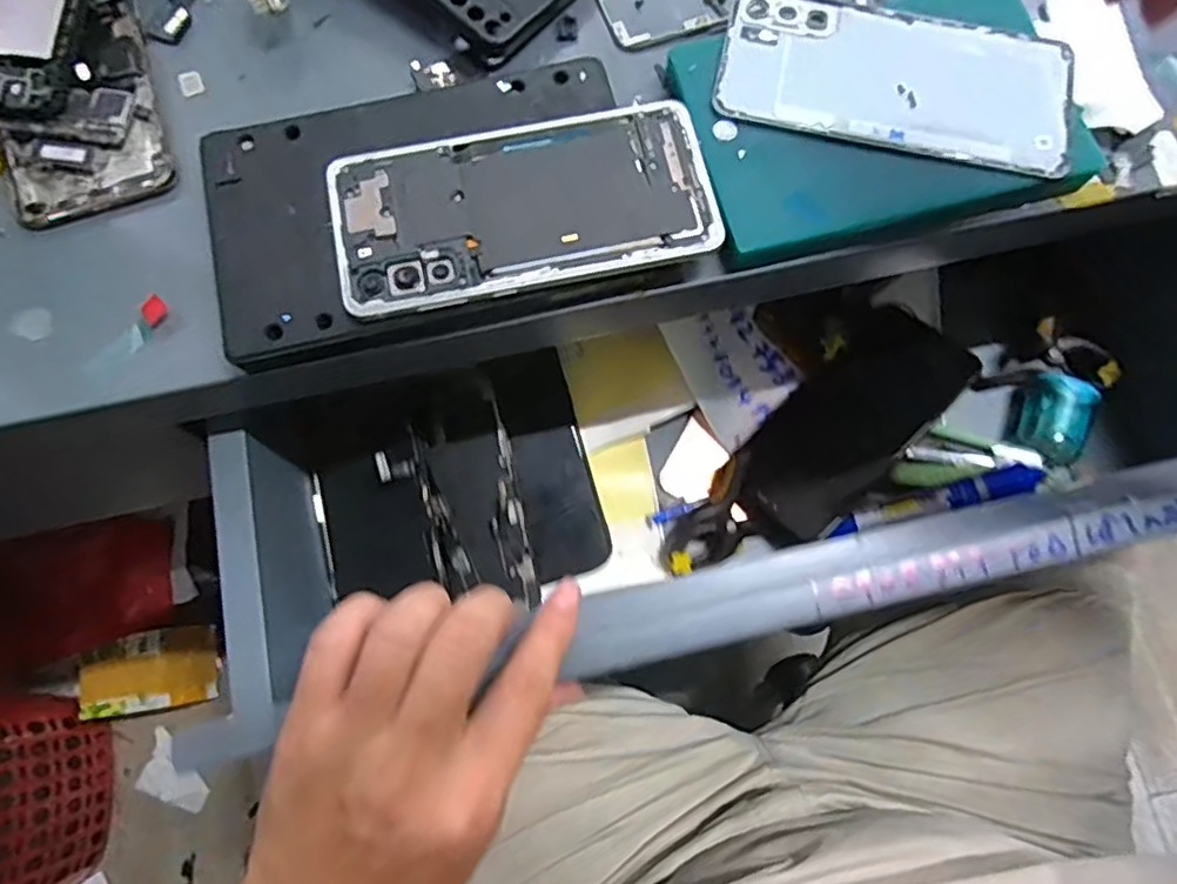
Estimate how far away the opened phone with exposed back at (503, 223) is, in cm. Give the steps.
Edges: (332, 241), (708, 173)
Real span across the view ≈ 15.8 cm
Span in pixels = √((708 - 332)² + (241 - 173)²) = 382 px
Focal length ≈ 710 px
Distance = focal length · real span / span in pixels = 710 · 15.8 / 382 = 29.4 cm
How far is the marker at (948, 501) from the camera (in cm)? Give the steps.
Edges: (838, 523), (1047, 475)
Real span across the view ≈ 12.6 cm
Span in pixels = √((1047 - 838)² + (523 - 475)²) = 214 px
Distance = focal length · real span / span in pixels = 710 · 12.6 / 214 = 41.8 cm
